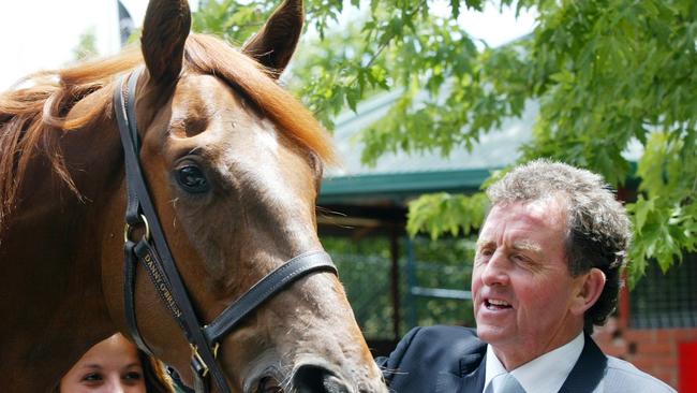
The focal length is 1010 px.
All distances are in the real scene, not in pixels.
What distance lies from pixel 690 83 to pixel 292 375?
3183mm

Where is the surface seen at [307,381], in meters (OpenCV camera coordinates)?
(-0.10, 0.45, 2.45)

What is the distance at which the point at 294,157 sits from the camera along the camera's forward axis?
9.36 feet

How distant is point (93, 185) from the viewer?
9.77 feet

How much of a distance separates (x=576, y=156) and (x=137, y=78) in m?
2.83

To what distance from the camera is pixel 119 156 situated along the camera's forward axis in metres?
2.96

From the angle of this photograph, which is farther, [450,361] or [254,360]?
[450,361]

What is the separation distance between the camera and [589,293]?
10.1ft

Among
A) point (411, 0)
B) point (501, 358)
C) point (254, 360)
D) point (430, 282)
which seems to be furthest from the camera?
point (430, 282)

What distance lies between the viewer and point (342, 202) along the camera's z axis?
35.7 feet

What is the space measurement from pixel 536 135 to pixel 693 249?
76.3 inches

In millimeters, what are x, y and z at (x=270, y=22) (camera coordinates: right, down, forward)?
(-253, -566, 3268)

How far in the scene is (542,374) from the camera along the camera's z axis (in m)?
2.98

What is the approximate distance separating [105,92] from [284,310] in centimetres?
96

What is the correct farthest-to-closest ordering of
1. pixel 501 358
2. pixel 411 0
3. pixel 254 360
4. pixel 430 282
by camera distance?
1. pixel 430 282
2. pixel 411 0
3. pixel 501 358
4. pixel 254 360

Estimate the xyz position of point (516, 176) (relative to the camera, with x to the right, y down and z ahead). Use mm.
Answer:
(524, -62, 3141)

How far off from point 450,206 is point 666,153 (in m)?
1.47

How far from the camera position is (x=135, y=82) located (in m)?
2.99

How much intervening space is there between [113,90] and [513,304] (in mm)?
1358

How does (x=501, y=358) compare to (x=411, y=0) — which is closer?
(x=501, y=358)

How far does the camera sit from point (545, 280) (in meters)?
2.97

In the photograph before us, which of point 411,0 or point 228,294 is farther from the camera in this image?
point 411,0

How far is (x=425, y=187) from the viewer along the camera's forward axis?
9492 millimetres
